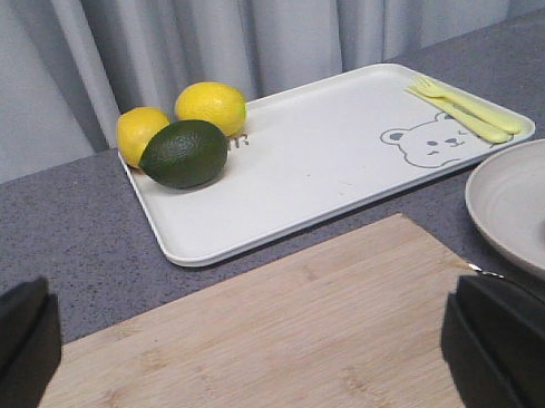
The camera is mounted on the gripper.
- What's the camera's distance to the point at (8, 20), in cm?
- 53.6 cm
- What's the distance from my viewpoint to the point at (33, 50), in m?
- 0.565 m
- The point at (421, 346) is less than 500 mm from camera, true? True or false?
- true
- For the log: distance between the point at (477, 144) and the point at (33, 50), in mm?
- 462 mm
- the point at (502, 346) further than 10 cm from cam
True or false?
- false
